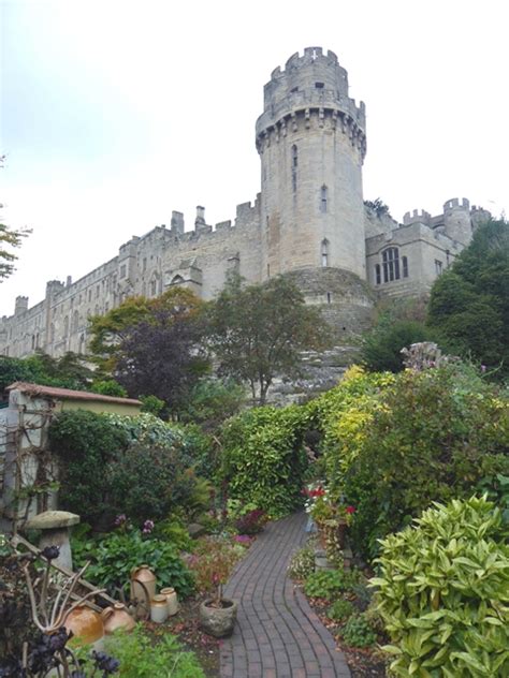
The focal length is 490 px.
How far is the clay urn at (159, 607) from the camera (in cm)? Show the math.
Edge pixels: (159, 594), (159, 624)
True span ≈ 32.9 cm
Apparent span = 624 - 594 = 30 px
Distance from the camera = focal length × true span / apparent span = 490 × 32.9 / 30 = 537.4 cm
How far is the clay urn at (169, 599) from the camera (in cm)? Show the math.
Edge pixels: (166, 587), (176, 614)
True span ≈ 32.8 cm
Apparent span = √((176 - 166)² + (614 - 587)²) = 29 px
Distance from the camera = focal length × true span / apparent span = 490 × 32.8 / 29 = 554.2 cm
